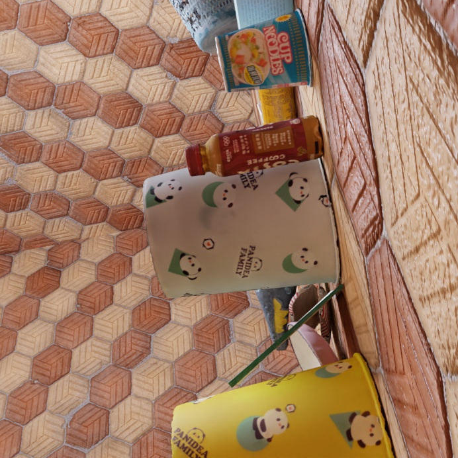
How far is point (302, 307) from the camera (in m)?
1.07
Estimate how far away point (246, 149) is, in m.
0.76
